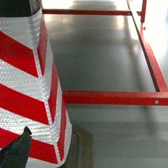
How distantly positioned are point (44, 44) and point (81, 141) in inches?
15.83

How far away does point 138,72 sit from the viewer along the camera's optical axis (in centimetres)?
134.0

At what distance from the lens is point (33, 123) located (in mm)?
602

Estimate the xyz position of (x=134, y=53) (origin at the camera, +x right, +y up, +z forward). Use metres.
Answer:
(0.339, 0.204, 1.579)

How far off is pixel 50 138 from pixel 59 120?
60 millimetres

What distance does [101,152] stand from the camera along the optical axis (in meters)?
0.841

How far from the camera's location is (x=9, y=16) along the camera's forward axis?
504mm

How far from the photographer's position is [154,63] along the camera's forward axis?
1122mm

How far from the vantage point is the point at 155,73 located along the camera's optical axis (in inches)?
41.00

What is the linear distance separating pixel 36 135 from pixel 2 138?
9.1cm

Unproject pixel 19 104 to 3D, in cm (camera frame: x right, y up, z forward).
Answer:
(-15.3, -4.9, 58.1)

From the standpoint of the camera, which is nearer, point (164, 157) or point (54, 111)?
point (54, 111)

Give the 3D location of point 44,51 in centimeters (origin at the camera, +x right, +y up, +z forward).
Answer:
(-9.5, 7.8, 58.9)

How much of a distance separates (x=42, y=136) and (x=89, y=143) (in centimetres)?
26.5

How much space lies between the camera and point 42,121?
600 mm

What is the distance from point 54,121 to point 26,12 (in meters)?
0.278

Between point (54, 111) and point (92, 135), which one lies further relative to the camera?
point (92, 135)

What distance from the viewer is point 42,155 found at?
2.111ft

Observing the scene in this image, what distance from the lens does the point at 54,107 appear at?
24.75 inches

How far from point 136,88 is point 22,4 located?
816 millimetres
